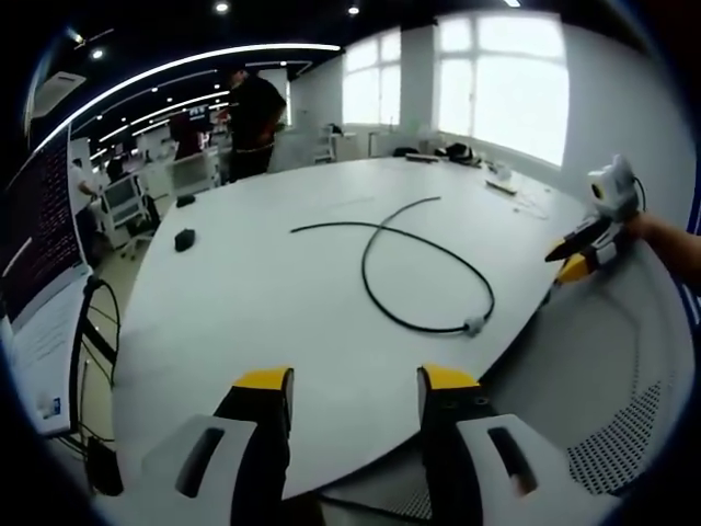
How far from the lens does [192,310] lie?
32.2cm

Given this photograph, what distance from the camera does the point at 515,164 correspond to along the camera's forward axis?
68.50 inches

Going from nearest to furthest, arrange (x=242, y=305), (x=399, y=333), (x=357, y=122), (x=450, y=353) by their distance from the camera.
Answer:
(x=450, y=353) → (x=399, y=333) → (x=242, y=305) → (x=357, y=122)

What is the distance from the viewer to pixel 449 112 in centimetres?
218.5

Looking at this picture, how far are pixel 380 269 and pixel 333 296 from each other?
0.11 m

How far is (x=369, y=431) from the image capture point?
0.637ft

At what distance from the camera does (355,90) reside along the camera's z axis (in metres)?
3.24

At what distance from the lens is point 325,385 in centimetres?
24.0

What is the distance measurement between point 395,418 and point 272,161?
1752mm

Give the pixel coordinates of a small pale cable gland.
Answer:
(474, 324)

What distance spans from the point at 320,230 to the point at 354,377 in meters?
0.37

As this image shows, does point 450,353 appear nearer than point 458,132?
Yes

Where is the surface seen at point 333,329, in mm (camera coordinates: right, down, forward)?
(-29, 88, 308)

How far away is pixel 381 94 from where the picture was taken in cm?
287.6

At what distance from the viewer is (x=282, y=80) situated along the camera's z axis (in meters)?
4.17

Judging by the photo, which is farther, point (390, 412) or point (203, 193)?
point (203, 193)

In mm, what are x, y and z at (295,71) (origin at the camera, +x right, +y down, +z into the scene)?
(-1451, -4725, 4081)

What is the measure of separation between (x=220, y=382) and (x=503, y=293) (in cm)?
46.7
